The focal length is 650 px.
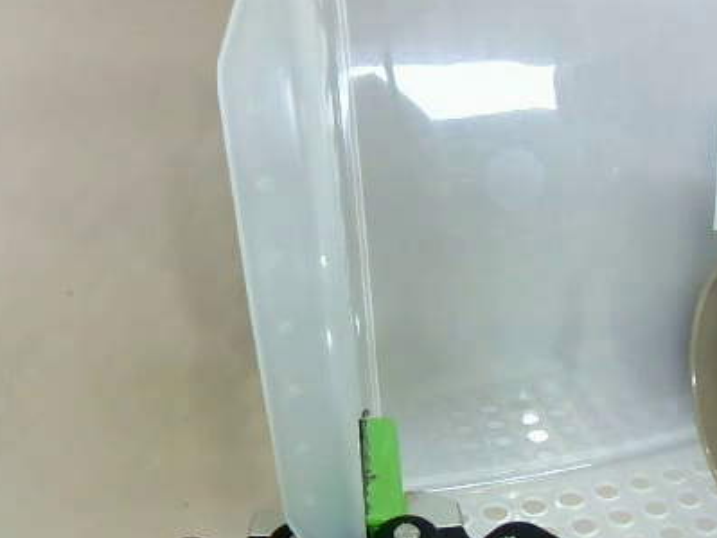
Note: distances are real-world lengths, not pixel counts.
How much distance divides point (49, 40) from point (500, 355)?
0.152 metres

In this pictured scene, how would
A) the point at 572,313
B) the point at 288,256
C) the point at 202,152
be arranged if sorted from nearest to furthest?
1. the point at 288,256
2. the point at 202,152
3. the point at 572,313

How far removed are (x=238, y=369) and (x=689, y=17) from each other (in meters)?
0.163

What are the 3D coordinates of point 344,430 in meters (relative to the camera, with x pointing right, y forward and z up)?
(-0.002, 0.093, -0.024)

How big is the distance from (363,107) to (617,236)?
0.269 feet

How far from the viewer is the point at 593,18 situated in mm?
156

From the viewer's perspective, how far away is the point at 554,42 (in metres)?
0.157

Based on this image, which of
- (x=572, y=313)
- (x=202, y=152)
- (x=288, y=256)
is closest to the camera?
(x=288, y=256)

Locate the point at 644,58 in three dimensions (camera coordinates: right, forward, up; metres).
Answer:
(0.079, 0.162, 0.057)

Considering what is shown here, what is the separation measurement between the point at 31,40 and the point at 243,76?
0.098 m

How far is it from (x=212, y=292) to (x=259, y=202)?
9.2cm

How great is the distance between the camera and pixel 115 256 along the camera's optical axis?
0.163 m

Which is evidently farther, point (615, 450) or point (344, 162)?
point (615, 450)

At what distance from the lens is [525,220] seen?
6.84 inches

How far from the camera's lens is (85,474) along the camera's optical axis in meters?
0.183

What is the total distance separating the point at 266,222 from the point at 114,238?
3.70 inches

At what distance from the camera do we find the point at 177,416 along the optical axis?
18.1cm

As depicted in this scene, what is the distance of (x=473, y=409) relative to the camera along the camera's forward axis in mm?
195

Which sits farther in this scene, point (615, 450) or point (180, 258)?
point (615, 450)

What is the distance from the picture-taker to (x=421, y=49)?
155 mm

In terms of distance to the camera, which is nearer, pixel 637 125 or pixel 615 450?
pixel 637 125

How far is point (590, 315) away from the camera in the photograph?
191 millimetres

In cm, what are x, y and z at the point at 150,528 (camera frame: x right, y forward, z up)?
(-6.7, 19.3, -8.4)
